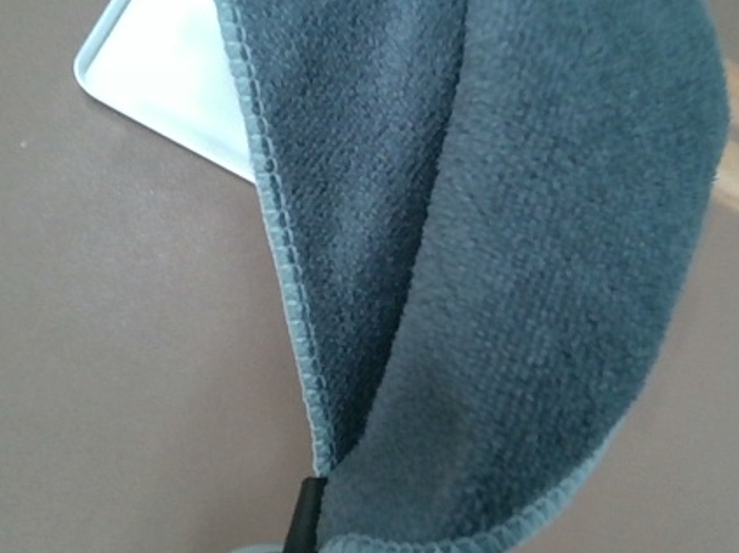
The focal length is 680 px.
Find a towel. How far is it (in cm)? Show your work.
Position in the image: (467, 28)
Endpoints: (264, 216), (725, 124)
Size in the image = √((725 − 264)² + (216 − 124)²) = 470 px
Real size ≈ 9.4 cm
Depth = focal length × real size ÷ size in the image = 680 × 9.4 ÷ 470 = 13.6 cm
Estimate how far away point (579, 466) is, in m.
0.113
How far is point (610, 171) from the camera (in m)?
0.125
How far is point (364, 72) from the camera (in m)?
0.144
